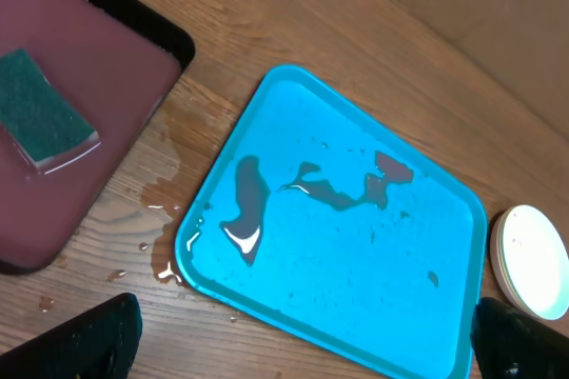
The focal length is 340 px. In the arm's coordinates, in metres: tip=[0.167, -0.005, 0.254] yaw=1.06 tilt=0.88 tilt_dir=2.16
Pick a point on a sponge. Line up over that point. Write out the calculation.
Sponge: pixel (32, 105)
Going straight down, the gripper lands at: (167, 300)
Offset right in the picture: about -0.129 m
Offset up in the picture: about 0.152 m
Picture right, in the arm's axes = (cos(yaw), sin(yaw)) = (cos(1.06), sin(1.06)) = (0.489, 0.872)
Picture up, in the arm's axes = (-sin(yaw), cos(yaw)) = (-0.872, 0.489)
Move = offset right * picture right + offset up * picture up = -0.129 * (0.489, 0.872) + 0.152 * (-0.872, 0.489) = (-0.196, -0.038) m
New position = tip + move = (0.167, -0.005) + (-0.196, -0.038) = (-0.029, -0.043) m
Length of the move = sqrt((-0.196)^2 + (-0.038)^2) = 0.200 m
Lined up already (within 0.02 m)? 0.200 >= 0.02, so no
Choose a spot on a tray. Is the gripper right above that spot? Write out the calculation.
Tray: pixel (128, 63)
Going straight down, the gripper lands at: (167, 300)
Offset right in the picture: about -0.068 m
Offset up in the picture: about 0.235 m
Picture right, in the arm's axes = (cos(yaw), sin(yaw)) = (cos(1.06), sin(1.06)) = (0.489, 0.872)
Picture up, in the arm's axes = (-sin(yaw), cos(yaw)) = (-0.872, 0.489)
Move = offset right * picture right + offset up * picture up = -0.068 * (0.489, 0.872) + 0.235 * (-0.872, 0.489) = (-0.238, 0.056) m
New position = tip + move = (0.167, -0.005) + (-0.238, 0.056) = (-0.071, 0.051) m
Length of the move = sqrt((-0.238)^2 + 0.056^2) = 0.244 m
Lined up (within 0.02 m)? 0.244 >= 0.02, so no
